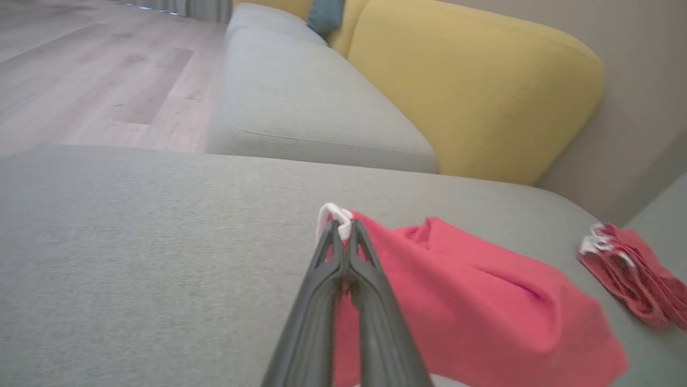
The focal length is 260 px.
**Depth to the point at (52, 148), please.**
About 29.9 centimetres.

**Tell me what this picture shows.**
A dark two-fingered gripper holds a red cloth over a grey sofa seat, with yellow backrests behind and another red cloth bundle to the right.

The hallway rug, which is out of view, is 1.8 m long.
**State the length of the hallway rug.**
The hallway rug is 1.8 m long.

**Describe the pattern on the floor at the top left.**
Wood-grain planks

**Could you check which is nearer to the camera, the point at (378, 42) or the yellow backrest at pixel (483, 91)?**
The yellow backrest at pixel (483, 91).

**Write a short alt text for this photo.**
A gripper pinches a piece of fabric with white trim above a sofa.

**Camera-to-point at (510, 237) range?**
About 37.6 centimetres.

